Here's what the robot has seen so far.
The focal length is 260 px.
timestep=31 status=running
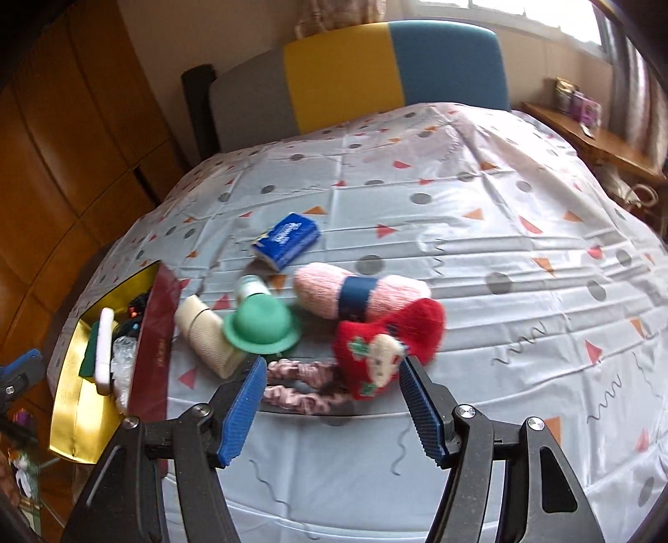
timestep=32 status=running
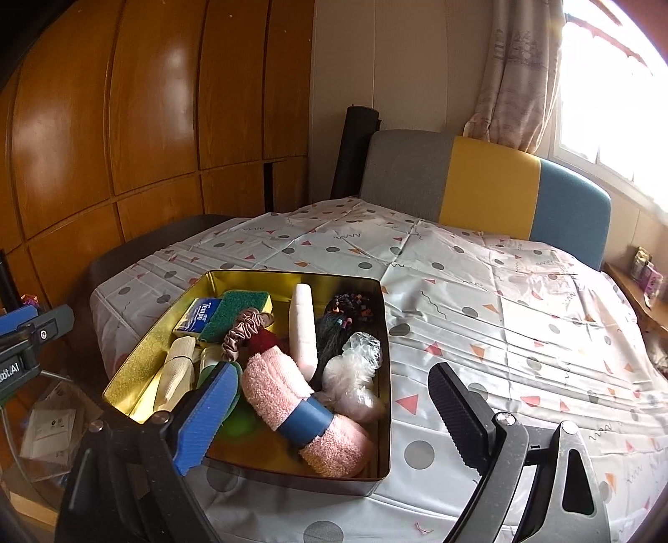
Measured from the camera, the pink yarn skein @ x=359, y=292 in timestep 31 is 21 centimetres away.
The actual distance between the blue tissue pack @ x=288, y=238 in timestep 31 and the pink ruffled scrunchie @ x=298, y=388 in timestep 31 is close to 17 centimetres.
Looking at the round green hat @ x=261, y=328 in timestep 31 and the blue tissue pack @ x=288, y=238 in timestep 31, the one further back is the blue tissue pack.
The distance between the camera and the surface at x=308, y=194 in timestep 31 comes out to 42 centimetres.
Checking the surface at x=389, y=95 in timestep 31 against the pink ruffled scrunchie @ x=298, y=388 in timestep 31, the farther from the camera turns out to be the surface at x=389, y=95 in timestep 31.
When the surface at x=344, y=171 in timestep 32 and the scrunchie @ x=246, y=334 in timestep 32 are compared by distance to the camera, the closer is the scrunchie @ x=246, y=334 in timestep 32.
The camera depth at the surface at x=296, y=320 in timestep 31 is 24 centimetres.
